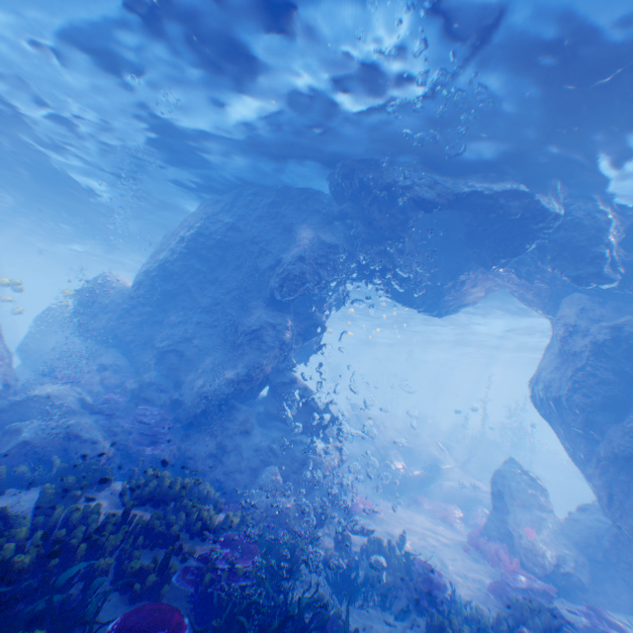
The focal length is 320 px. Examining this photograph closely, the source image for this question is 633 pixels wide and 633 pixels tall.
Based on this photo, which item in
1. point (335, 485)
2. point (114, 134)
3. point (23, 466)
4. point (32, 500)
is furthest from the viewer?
point (335, 485)

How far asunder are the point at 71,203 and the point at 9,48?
39.6 ft

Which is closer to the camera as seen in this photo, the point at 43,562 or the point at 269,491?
the point at 43,562

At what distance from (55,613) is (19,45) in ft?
43.6

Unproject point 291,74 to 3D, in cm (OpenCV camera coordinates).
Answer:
(-64, -618, 809)

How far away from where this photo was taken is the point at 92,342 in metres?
15.5

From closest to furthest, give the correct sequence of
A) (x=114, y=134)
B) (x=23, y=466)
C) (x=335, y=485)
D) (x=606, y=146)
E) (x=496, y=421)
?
(x=23, y=466) → (x=606, y=146) → (x=114, y=134) → (x=335, y=485) → (x=496, y=421)

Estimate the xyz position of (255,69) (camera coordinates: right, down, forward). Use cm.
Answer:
(-157, -636, 816)

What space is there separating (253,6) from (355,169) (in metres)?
5.14

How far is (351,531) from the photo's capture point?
1205cm

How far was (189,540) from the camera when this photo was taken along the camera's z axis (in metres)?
7.19

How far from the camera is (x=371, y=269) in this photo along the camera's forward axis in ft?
41.1

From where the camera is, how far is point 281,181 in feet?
42.0

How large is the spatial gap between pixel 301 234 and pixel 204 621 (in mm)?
10712

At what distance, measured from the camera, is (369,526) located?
12.8 metres

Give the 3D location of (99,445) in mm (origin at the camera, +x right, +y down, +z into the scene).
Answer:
(-6366, 3785, 9281)

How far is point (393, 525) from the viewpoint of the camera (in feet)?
44.5

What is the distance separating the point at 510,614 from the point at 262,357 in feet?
35.1

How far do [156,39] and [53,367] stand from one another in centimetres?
1275

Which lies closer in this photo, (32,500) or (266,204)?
(32,500)

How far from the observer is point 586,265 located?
32.9 ft

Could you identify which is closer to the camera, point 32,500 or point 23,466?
point 32,500

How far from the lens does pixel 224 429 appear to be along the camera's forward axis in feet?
39.5
